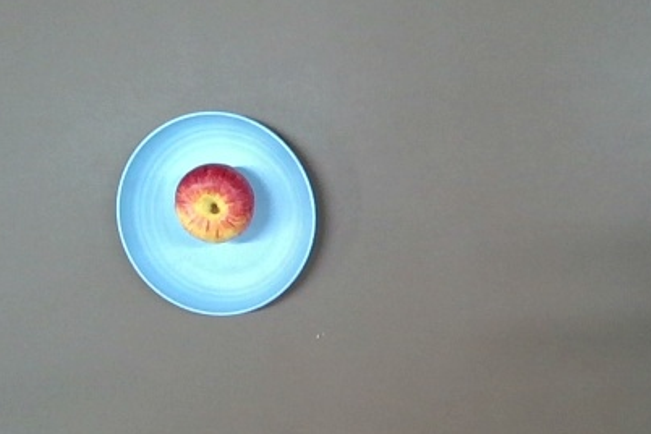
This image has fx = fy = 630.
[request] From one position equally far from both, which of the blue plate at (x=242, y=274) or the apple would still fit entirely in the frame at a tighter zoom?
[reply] The apple
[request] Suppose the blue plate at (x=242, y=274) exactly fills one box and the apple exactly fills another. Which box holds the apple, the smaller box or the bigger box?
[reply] The smaller box
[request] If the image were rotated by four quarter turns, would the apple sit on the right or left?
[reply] Left
